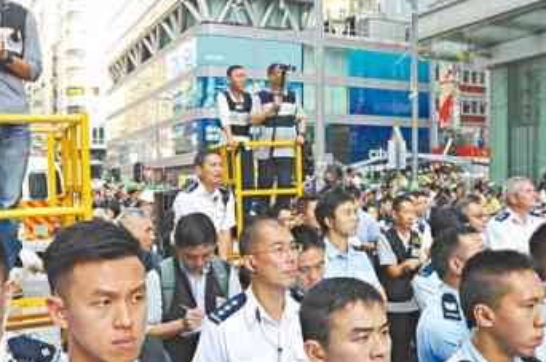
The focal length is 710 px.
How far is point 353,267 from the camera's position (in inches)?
259

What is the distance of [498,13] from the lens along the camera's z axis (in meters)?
22.7

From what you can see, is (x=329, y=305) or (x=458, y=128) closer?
(x=329, y=305)

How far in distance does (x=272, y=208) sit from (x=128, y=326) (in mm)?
5982

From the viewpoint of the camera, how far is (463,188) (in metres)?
24.8

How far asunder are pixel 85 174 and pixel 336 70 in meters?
60.1

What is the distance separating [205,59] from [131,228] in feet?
177

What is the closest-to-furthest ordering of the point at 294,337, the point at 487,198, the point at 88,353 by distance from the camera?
the point at 88,353 < the point at 294,337 < the point at 487,198

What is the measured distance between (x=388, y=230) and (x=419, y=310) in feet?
5.44

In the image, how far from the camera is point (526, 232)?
7907 millimetres

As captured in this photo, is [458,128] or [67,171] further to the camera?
[458,128]

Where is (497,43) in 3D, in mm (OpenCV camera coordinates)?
(8395, -5127, 27163)

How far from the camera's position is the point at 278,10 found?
69908 mm

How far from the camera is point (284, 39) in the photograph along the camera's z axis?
6433 centimetres

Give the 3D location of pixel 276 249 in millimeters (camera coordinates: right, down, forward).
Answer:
(22, 425, 4365)

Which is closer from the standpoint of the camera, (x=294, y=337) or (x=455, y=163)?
(x=294, y=337)

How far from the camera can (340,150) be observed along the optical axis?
23.6m

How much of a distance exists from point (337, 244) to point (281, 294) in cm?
232

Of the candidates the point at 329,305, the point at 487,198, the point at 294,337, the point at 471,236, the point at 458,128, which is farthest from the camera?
the point at 458,128

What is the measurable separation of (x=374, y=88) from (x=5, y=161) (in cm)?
6271

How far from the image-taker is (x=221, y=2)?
66241mm

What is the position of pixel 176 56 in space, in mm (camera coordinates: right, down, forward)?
(-9036, -11532, 66367)

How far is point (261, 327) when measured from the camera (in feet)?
14.0
